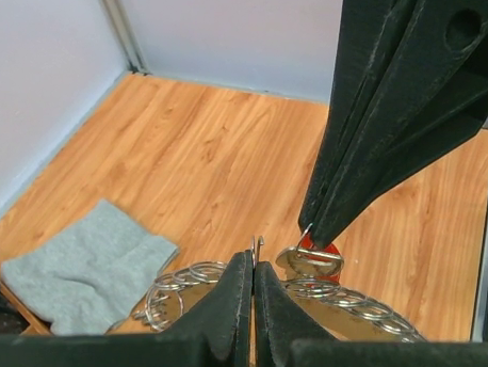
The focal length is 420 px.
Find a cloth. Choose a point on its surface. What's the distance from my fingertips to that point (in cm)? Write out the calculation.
Where the fingertips would meet: pixel (252, 265), depth ≈ 14.9 cm
Cloth: pixel (83, 280), depth ≈ 55.1 cm
Forward = object depth − fingertip depth = 55.1 − 14.9 = 40.2 cm
Right of the fingertips ≈ -22.7 cm
Down from the fingertips ≈ 6.9 cm
Distance = √(forward² + right² + down²) = √(40.2² + (-22.7)² + 6.9²) = 46.7 cm
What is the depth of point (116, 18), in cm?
82.1
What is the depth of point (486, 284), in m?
0.504
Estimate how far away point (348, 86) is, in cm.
12.6
